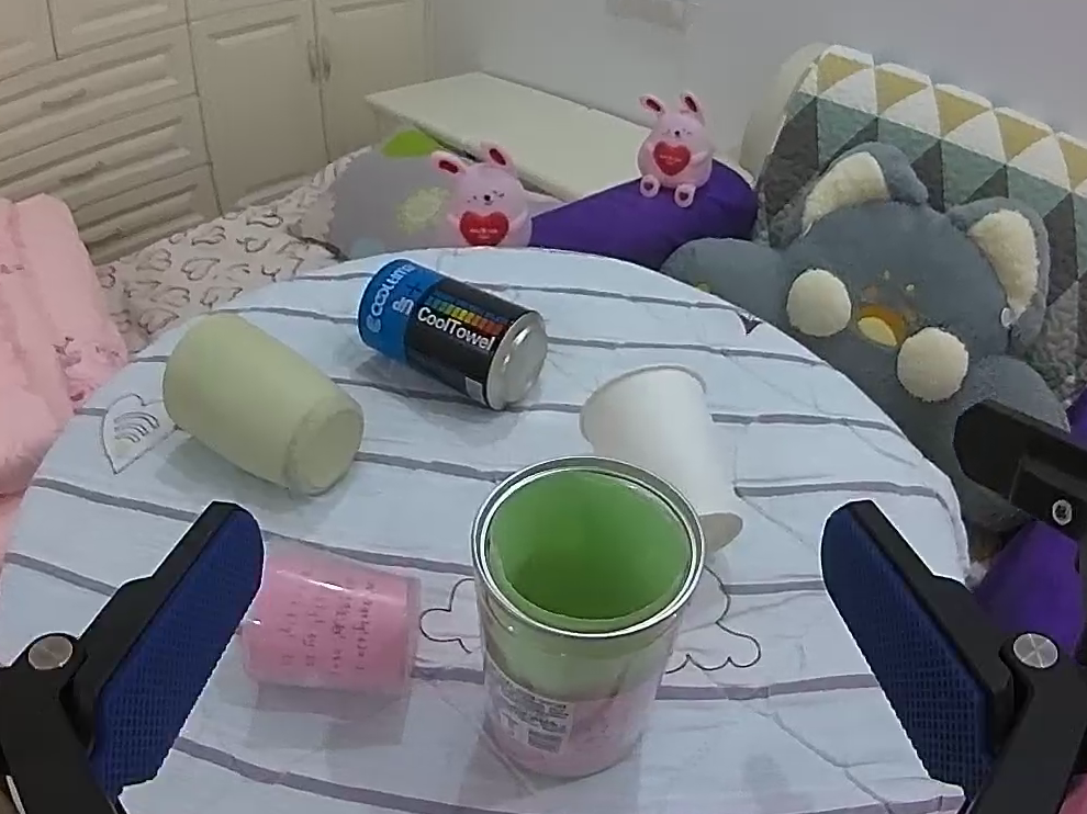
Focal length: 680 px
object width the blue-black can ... 6.0 centimetres
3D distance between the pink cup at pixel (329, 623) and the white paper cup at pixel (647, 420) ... 17.6 centimetres
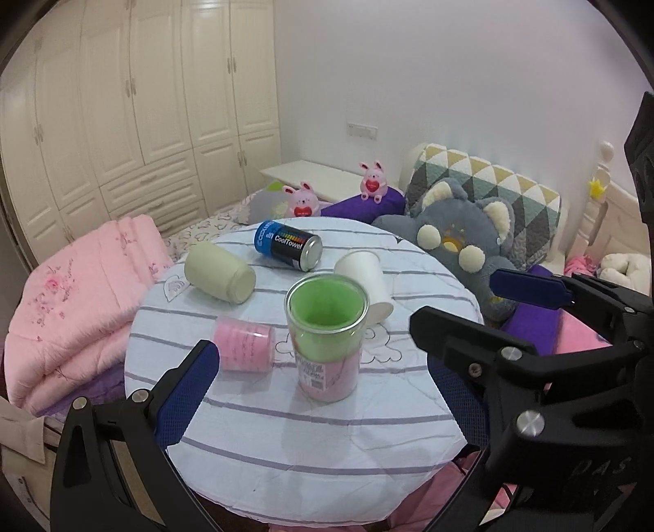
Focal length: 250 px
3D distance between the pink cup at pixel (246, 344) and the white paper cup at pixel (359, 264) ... 17.9 centimetres
